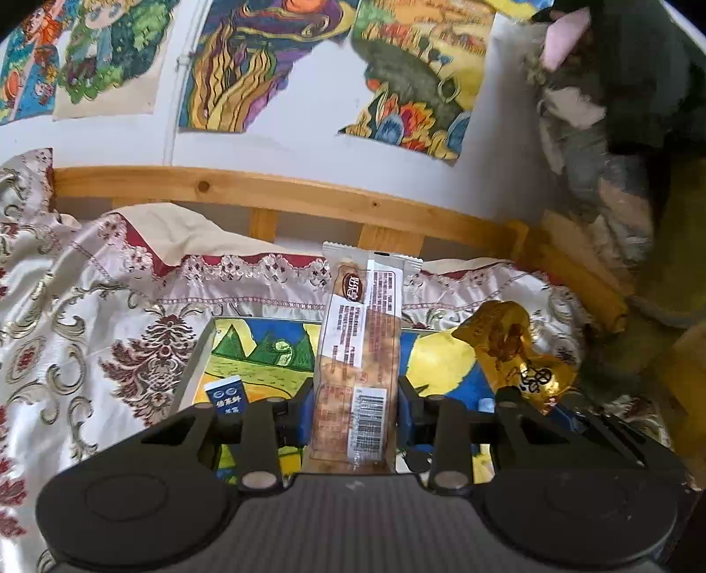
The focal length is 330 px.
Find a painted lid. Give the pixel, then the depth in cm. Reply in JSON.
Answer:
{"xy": [265, 353], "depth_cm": 40.1}

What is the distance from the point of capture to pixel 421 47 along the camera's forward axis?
0.446 m

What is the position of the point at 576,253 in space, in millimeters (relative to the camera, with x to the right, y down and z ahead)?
(422, -101, 518)

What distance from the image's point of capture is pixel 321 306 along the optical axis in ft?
1.571

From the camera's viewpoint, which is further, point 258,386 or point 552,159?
point 552,159

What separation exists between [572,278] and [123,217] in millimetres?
754

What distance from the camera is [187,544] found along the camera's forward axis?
0.037 m

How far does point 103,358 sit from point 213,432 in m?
0.365

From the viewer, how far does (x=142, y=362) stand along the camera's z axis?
34.8 cm

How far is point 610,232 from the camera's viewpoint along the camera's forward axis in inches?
15.11

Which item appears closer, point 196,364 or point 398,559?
point 398,559

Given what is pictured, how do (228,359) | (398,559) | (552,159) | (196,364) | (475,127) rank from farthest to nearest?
1. (475,127)
2. (552,159)
3. (228,359)
4. (196,364)
5. (398,559)

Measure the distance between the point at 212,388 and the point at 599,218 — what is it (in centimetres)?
60.2

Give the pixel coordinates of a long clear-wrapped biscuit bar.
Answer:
[360, 353]

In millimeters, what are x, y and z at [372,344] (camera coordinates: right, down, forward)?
(7, 17, 144)

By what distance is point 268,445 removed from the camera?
0.236 ft

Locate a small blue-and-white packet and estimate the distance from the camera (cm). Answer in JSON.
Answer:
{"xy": [230, 397], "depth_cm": 33.5}

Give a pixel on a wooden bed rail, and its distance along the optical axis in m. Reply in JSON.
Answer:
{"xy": [283, 194], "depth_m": 0.498}

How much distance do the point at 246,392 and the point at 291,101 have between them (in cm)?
46.7

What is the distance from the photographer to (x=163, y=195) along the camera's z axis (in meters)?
0.450

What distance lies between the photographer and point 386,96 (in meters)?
0.497
